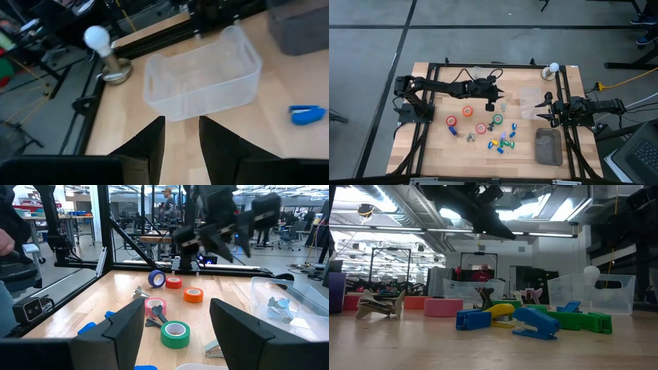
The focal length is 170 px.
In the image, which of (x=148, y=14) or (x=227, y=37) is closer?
(x=227, y=37)

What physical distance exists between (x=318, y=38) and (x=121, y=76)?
438 millimetres

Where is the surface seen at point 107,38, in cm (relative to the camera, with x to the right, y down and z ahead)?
(-15.2, -14.3, 42.8)

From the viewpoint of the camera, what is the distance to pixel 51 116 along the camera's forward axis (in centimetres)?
212.4

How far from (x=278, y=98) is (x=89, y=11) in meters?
1.72

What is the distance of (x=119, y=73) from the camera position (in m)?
0.48

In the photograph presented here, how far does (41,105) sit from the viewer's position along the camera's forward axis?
2.41m

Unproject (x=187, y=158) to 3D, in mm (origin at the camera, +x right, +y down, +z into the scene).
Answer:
(37, 108, 282)

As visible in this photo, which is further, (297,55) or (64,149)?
(64,149)

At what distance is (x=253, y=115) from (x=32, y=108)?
303.5 cm

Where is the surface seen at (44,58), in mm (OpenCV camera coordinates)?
(-2316, -686, 3138)

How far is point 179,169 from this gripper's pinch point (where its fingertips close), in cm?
19.8

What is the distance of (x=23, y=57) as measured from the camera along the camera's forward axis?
2589mm

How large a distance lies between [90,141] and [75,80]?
2.40 metres

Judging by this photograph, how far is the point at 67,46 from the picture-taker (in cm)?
343.6

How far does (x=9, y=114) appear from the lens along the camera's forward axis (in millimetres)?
2603

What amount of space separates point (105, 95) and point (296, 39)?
46.4 cm

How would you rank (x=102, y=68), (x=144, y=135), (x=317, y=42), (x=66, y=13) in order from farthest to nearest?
(x=66, y=13) > (x=102, y=68) > (x=317, y=42) > (x=144, y=135)

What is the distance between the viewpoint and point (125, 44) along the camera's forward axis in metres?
0.58

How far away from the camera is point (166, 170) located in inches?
11.15

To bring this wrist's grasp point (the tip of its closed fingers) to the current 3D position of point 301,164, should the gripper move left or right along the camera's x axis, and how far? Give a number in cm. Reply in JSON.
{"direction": "right", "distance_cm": 1.8}

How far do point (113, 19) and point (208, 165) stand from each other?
6.830ft

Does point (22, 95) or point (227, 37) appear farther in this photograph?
point (22, 95)

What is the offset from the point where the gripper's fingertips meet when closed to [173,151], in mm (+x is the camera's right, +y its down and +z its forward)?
(4, 84, 189)

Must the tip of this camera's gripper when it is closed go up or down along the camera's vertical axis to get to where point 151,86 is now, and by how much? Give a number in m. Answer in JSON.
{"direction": "up", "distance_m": 0.035}

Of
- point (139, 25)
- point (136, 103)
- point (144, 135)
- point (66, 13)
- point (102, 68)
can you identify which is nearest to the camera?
point (144, 135)

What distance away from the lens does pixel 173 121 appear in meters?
0.34
